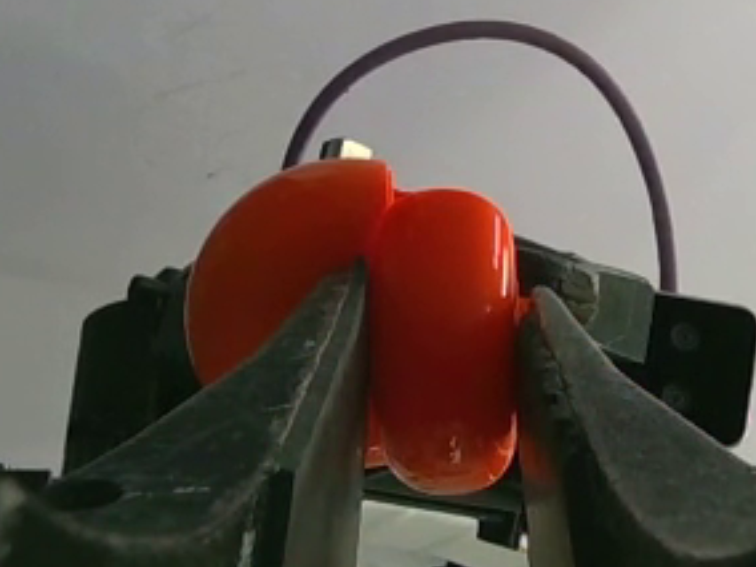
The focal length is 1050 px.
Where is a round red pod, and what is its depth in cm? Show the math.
Location: (445, 267)
Edge pixels: (441, 190), (441, 493)
Size in pixels = 493 - 190 = 303 px
Physical size ≈ 4.1 cm
Depth = focal length × physical size / size in pixels = 1050 × 4.1 / 303 = 14.2 cm
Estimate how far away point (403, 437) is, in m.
0.136
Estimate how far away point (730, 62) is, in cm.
82.9
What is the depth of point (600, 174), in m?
0.832
